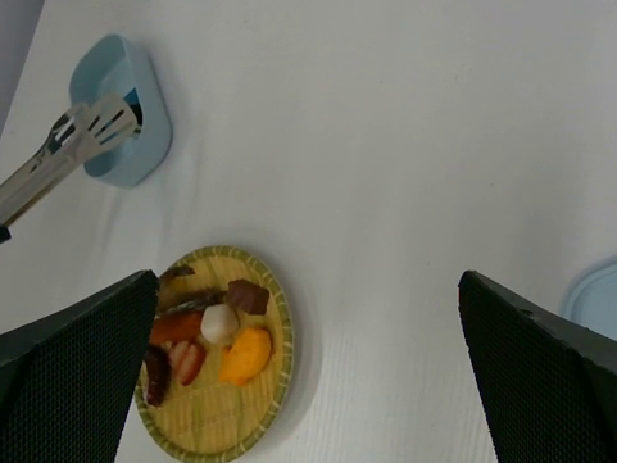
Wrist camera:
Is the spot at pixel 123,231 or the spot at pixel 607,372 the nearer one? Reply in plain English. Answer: The spot at pixel 123,231 and the spot at pixel 607,372 differ in depth, and the closer of them is the spot at pixel 607,372.
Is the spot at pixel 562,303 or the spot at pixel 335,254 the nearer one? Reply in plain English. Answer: The spot at pixel 562,303 and the spot at pixel 335,254 differ in depth, and the closer of them is the spot at pixel 562,303.
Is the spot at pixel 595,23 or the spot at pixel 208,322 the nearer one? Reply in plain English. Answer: The spot at pixel 595,23 and the spot at pixel 208,322 differ in depth, and the closer of them is the spot at pixel 595,23.
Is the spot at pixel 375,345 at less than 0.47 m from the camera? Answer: Yes
